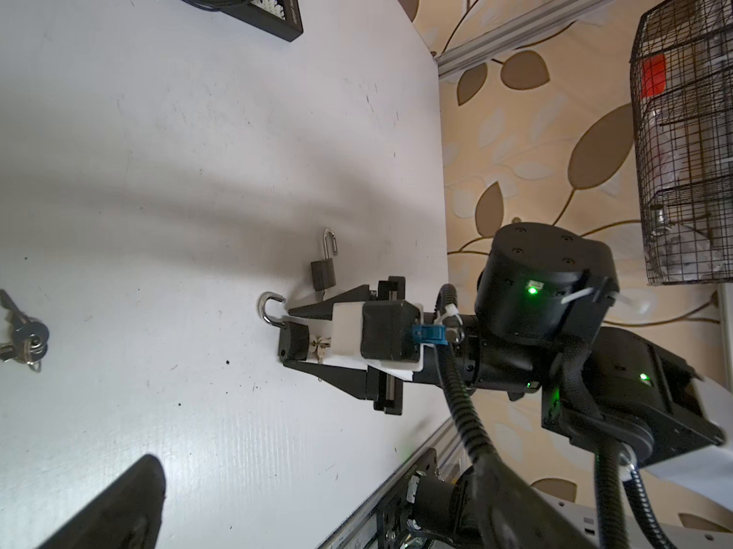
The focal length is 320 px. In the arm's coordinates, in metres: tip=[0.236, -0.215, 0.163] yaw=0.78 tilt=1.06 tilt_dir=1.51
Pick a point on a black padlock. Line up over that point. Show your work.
Black padlock: pixel (323, 268)
Where the gripper would land: (104, 414)
Error right in the picture ≈ 0.182 m
Error up in the picture ≈ 0.108 m
Picture right, in the arm's axes = (cos(yaw), sin(yaw)) = (cos(0.78), sin(0.78)) = (0.711, 0.703)
Picture up, in the arm's axes = (-sin(yaw), cos(yaw)) = (-0.703, 0.711)
Move = error right · picture right + error up · picture up = 0.182 · (0.711, 0.703) + 0.108 · (-0.703, 0.711) = (0.053, 0.205) m
New position = tip + move = (0.236, -0.215) + (0.053, 0.205) = (0.289, -0.010) m
Length of the move = √(0.053² + 0.205²) = 0.212 m
Lined up to begin with (within 0.02 m)? 0.212 ≥ 0.02, so no
